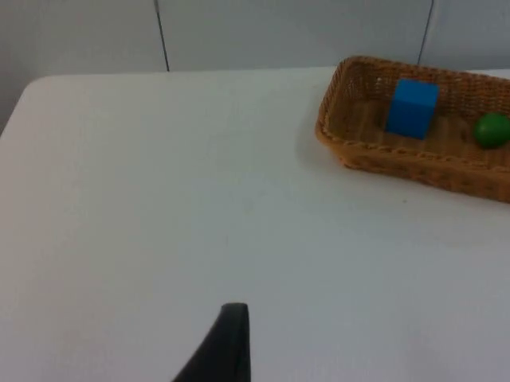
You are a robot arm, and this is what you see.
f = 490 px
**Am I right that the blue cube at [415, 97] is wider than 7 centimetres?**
No

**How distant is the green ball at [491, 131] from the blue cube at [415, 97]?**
About 9.7 centimetres

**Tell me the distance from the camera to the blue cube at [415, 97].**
About 59.4 centimetres

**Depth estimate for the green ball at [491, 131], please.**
About 58.6 centimetres

